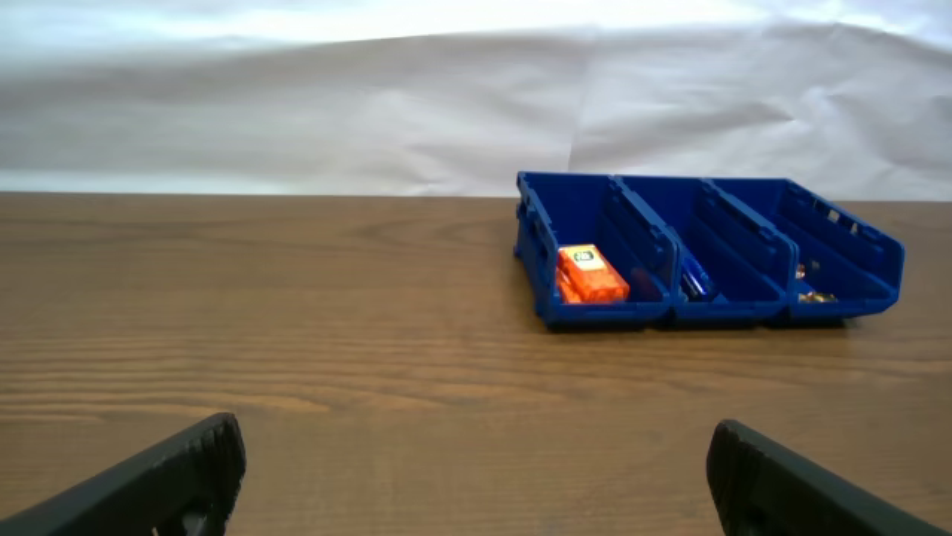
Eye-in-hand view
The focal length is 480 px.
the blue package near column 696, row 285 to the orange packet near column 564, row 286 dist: 4.5 inches
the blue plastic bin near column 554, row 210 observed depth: 19.6 inches
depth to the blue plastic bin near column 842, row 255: 17.1 inches
